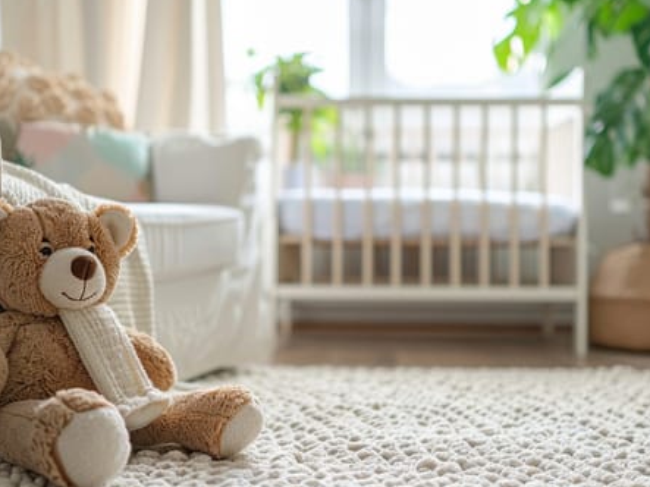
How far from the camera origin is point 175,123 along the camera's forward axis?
2881mm

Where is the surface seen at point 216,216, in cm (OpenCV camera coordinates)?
(-24, -6, 193)

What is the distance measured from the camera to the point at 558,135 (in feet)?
10.6

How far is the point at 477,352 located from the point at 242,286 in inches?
33.2

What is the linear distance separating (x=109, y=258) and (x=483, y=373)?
1.16m

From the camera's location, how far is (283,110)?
3.24m

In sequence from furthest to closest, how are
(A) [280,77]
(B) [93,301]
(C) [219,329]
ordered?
1. (A) [280,77]
2. (C) [219,329]
3. (B) [93,301]

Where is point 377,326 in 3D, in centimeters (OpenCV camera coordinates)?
(21, 33, 346)

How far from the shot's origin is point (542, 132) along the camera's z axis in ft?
8.74

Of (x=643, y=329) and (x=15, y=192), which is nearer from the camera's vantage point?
(x=15, y=192)

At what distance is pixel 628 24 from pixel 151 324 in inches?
75.5

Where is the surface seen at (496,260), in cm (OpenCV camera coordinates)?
(69, 7, 353)

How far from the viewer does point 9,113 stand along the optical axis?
196cm

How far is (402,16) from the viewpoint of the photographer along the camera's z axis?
3728 mm

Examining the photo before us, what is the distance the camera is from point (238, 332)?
2.14m

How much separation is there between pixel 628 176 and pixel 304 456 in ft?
8.27

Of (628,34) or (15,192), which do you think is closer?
(15,192)

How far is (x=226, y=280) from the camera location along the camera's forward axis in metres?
2.11

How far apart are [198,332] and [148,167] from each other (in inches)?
19.2

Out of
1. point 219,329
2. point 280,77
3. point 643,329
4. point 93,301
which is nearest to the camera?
point 93,301

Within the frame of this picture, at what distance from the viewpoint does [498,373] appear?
2.11 metres

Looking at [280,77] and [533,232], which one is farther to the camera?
[280,77]

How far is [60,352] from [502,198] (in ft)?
6.05
